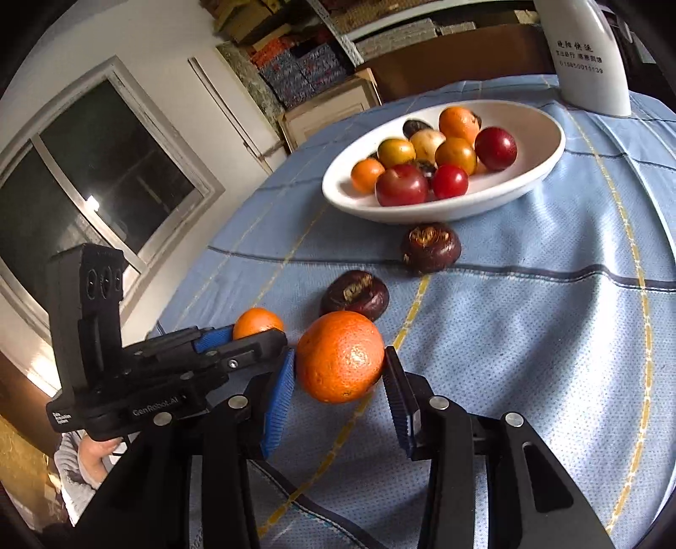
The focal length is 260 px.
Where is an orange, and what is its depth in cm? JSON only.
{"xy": [341, 351], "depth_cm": 10.6}
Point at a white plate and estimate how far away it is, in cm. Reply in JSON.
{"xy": [538, 134], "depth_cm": 16.6}
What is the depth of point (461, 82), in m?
0.425
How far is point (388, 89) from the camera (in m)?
0.943
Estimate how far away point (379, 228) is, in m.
0.226
